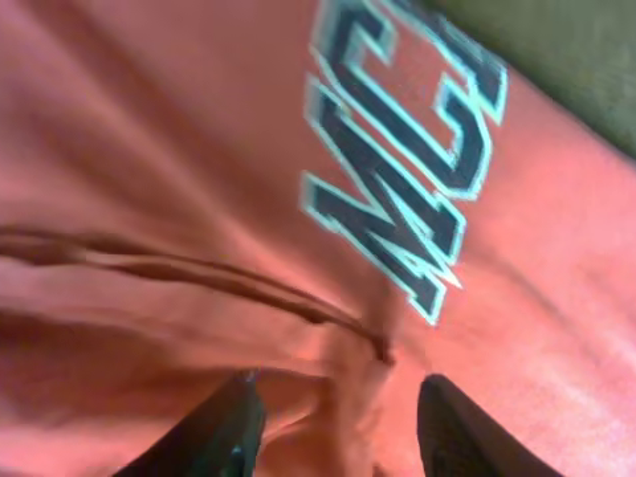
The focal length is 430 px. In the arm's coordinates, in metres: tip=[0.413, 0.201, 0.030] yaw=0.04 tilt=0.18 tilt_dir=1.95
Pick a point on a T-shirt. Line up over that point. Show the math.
T-shirt: pixel (244, 184)
Going straight down, the gripper lands at: (342, 337)
Error right in the picture ~ -0.025 m
Error up in the picture ~ 0.043 m
Picture right, in the arm's axes = (cos(yaw), sin(yaw)) = (cos(0.04), sin(0.04)) = (0.999, 0.040)
Picture up, in the arm's axes = (-sin(yaw), cos(yaw)) = (-0.040, 0.999)
Move = error right * picture right + error up * picture up = -0.025 * (0.999, 0.040) + 0.043 * (-0.040, 0.999) = (-0.027, 0.042) m
New position = tip + move = (0.413, 0.201) + (-0.027, 0.042) = (0.386, 0.243) m
Distance to move = sqrt((-0.027)**2 + 0.042**2) = 0.050 m
Already lined up (within 0.02 m)? 0.050 >= 0.02, so no
